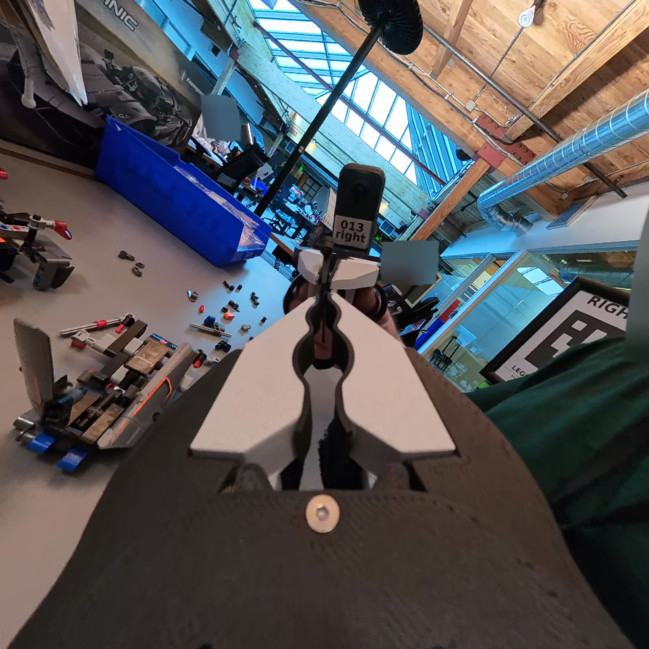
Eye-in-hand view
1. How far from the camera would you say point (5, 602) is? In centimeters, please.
Point (5, 602) sits about 10.8 centimeters away.
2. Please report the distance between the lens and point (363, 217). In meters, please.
Point (363, 217) sits about 0.278 meters away.
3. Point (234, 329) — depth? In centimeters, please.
Point (234, 329) sits about 39.0 centimeters away.
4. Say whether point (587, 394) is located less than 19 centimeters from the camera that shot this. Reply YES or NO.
NO
